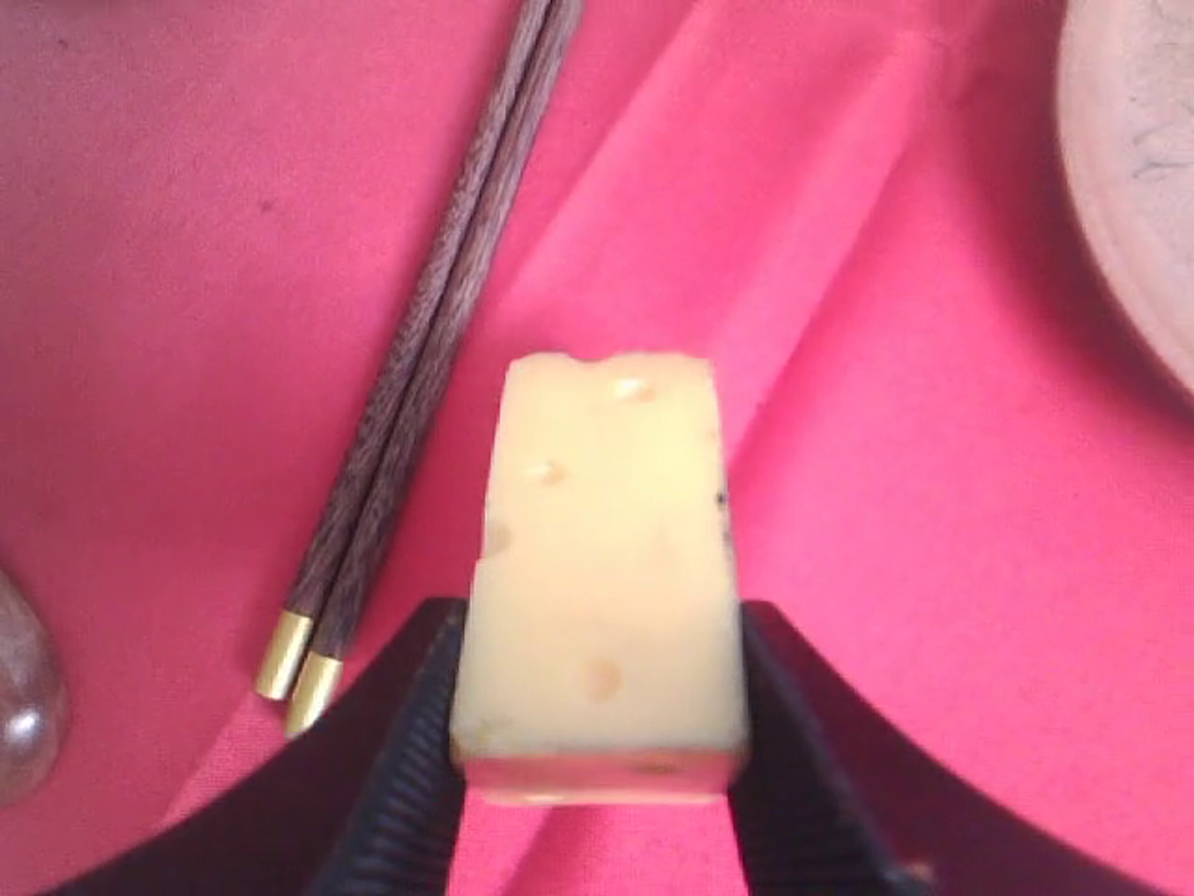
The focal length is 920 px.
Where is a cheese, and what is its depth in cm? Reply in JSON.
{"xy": [603, 689], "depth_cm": 10.0}
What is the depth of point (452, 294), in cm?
17.6
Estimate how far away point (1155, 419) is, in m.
0.163
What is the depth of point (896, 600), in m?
0.161
